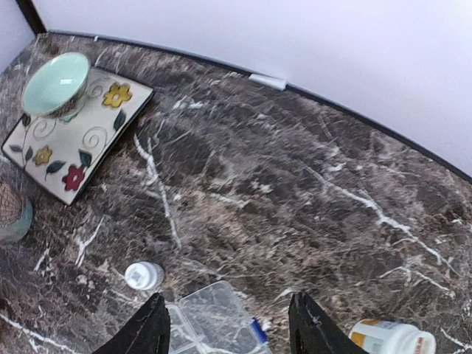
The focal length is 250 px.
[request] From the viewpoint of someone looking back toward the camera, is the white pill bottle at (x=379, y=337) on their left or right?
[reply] Left
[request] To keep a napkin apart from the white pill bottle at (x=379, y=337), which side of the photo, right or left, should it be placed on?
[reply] Left
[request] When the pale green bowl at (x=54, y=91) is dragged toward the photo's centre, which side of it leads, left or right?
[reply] Right
